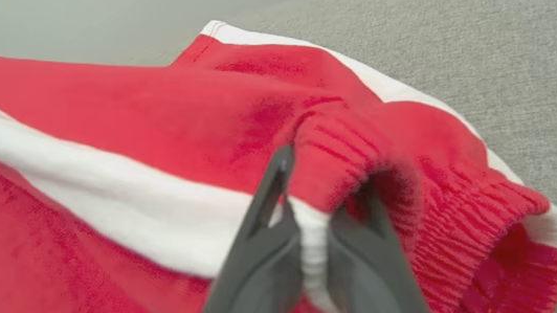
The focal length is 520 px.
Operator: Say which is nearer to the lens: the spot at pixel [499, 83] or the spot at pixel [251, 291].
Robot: The spot at pixel [251, 291]
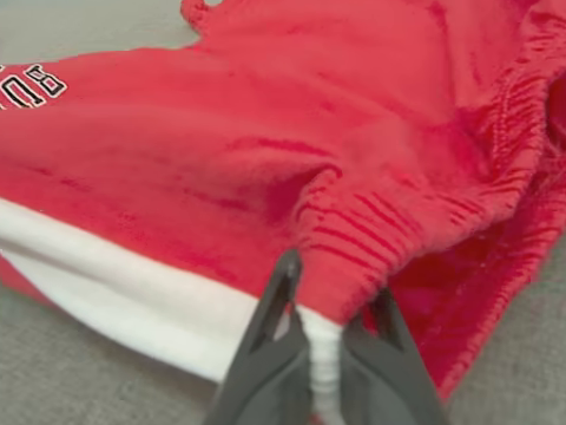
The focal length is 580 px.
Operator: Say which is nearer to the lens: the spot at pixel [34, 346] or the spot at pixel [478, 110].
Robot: The spot at pixel [478, 110]
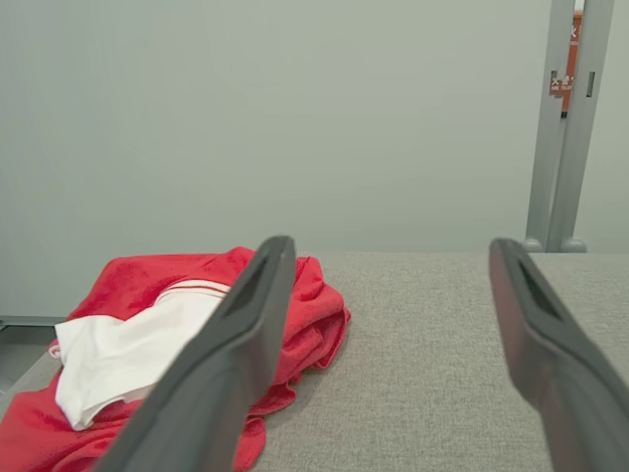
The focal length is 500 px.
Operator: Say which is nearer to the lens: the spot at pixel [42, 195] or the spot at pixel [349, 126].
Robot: The spot at pixel [349, 126]
